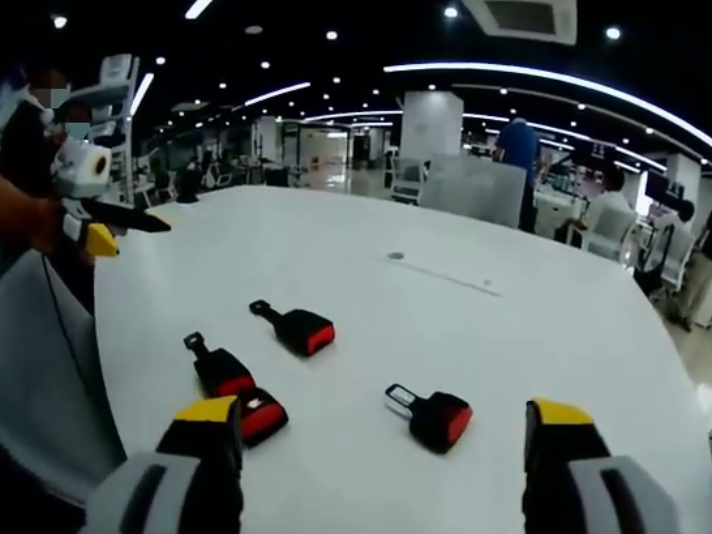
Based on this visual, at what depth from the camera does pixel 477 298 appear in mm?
458

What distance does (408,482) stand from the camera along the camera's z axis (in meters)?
0.17

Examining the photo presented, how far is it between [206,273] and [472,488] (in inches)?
22.87

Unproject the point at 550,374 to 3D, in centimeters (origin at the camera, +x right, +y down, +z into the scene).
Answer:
(25.3, 13.7, 27.2)

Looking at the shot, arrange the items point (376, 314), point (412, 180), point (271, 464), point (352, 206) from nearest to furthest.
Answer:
point (271, 464), point (376, 314), point (352, 206), point (412, 180)

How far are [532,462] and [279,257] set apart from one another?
598 millimetres

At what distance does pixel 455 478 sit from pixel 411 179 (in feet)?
11.21

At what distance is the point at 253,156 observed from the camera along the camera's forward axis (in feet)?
19.46

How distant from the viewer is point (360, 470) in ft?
0.60

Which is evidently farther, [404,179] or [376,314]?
[404,179]

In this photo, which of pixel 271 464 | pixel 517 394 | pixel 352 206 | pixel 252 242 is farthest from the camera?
pixel 352 206

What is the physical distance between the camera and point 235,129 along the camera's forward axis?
576.5cm

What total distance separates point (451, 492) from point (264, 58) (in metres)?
5.77

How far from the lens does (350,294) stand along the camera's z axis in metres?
0.46

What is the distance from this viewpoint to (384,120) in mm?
5851

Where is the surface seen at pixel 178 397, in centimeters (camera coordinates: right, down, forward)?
(-20.3, 14.2, 23.6)

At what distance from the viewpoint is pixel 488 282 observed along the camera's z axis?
0.52 meters

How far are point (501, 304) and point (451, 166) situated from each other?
913 millimetres

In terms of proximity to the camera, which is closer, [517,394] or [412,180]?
[517,394]

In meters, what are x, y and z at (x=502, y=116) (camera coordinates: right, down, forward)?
(3.298, -3.536, 5.002)

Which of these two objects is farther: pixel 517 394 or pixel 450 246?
pixel 450 246

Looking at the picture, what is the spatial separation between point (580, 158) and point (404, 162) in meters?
2.46

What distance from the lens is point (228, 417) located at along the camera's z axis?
3.35 inches
